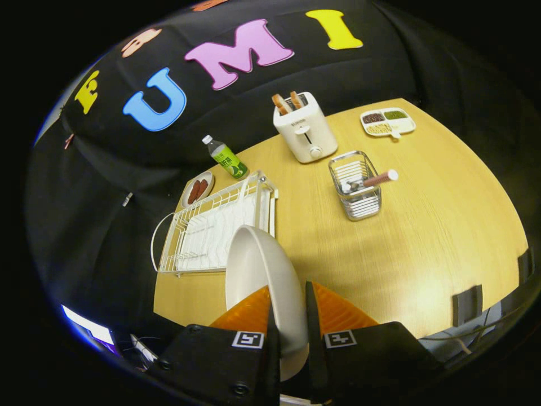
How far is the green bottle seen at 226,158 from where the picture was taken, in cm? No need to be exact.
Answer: 55 cm or so.
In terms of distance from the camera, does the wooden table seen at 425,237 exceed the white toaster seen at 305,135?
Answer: no
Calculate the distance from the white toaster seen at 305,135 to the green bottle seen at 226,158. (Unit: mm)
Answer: I'd say 262 mm.
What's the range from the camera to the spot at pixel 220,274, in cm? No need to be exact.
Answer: I'd estimate 43 cm.
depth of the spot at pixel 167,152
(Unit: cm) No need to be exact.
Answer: It's roughly 80 cm from the lens.
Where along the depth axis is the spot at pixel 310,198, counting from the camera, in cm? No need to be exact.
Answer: Maybe 43 cm.
